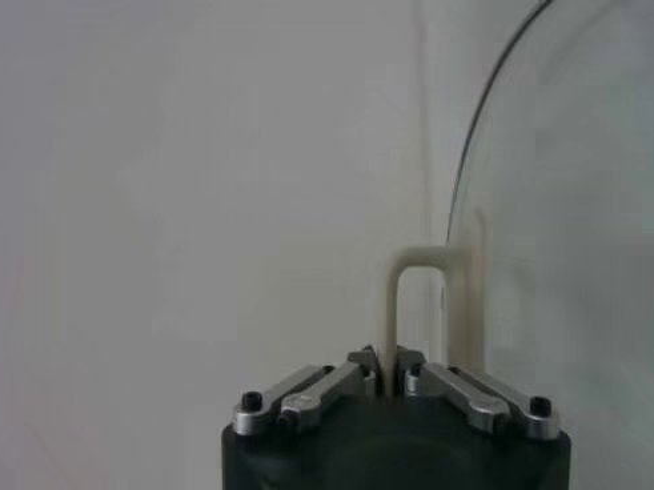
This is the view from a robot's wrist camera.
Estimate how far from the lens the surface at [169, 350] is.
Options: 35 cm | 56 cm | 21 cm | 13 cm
56 cm
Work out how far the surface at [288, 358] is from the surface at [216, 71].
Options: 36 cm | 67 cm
36 cm
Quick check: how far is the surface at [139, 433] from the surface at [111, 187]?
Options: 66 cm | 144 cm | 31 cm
31 cm
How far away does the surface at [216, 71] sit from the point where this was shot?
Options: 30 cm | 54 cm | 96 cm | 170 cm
54 cm
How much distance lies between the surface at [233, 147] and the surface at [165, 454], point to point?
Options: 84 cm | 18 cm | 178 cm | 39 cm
39 cm
